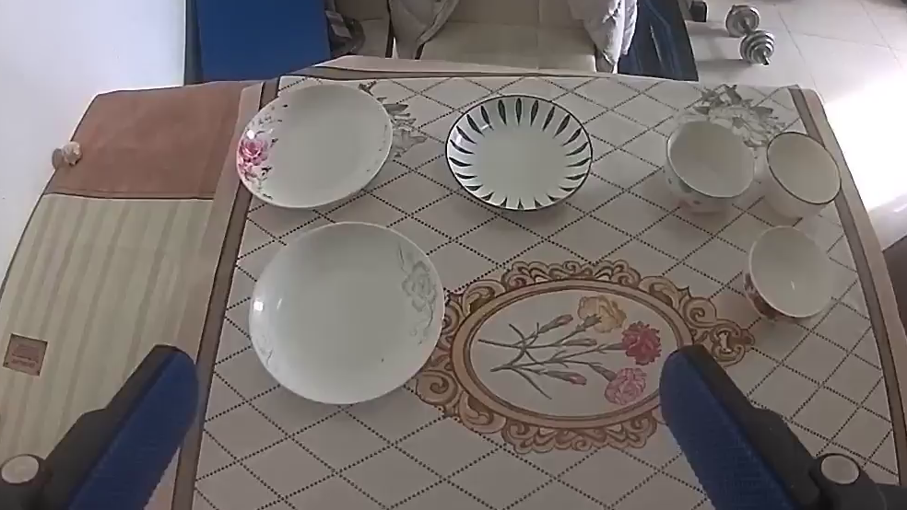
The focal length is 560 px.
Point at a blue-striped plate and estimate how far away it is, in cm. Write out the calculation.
Location: (516, 154)
Opposite edges: (448, 135), (588, 170)
Size in pixels = sqrt((588 - 448)**2 + (170 - 135)**2) = 144 px
Real size ~ 17.9 cm
Distance from the camera = focal length * real size / size in pixels = 560 * 17.9 / 144 = 69.6 cm
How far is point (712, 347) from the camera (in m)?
0.523
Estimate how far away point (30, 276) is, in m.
0.633
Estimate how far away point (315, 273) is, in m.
0.614
